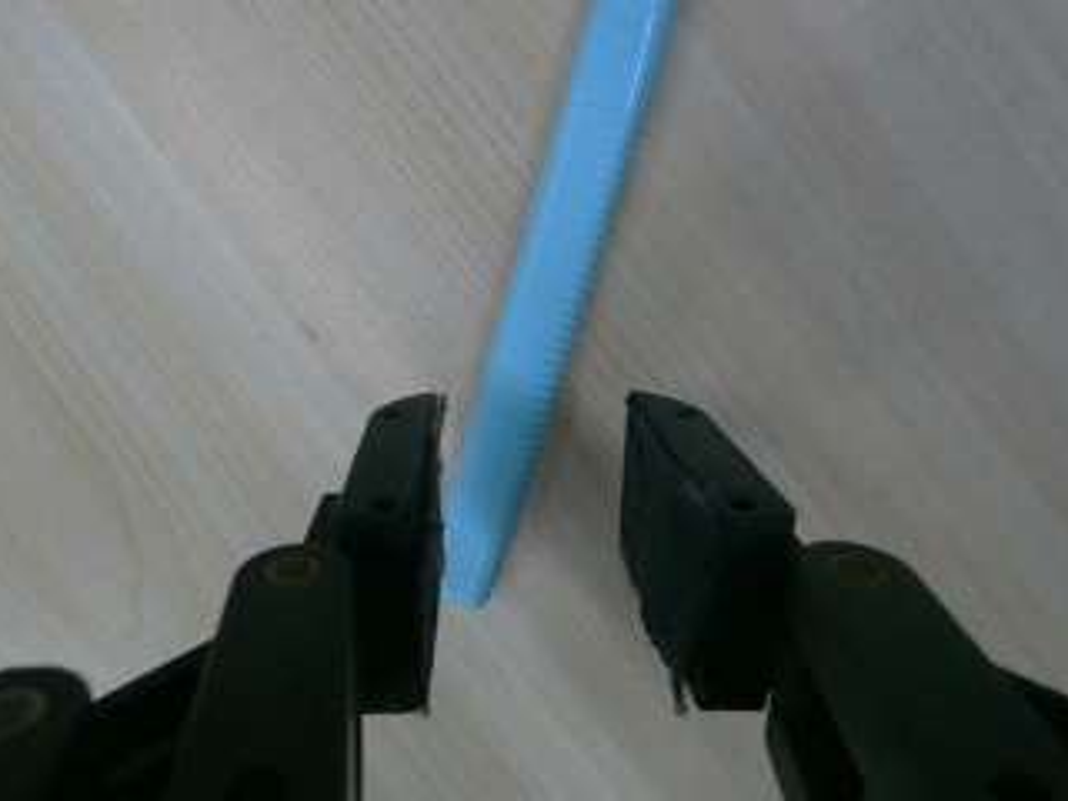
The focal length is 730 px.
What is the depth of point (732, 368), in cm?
11.8
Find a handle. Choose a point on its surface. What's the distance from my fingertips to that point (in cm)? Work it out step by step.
Where the fingertips would meet: at (538, 449), depth ≈ 11.4 cm
Handle: at (562, 278), depth ≈ 11.4 cm
Forward = object depth − fingertip depth = 11.4 − 11.4 = 0.0 cm
Right of the fingertips ≈ 0.4 cm
Down from the fingertips ≈ -2.7 cm
Total distance = √(forward² + right² + down²) = √(0.0² + 0.4² + (-2.7)²) = 2.7 cm
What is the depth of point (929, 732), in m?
0.05
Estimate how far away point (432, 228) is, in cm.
12.4
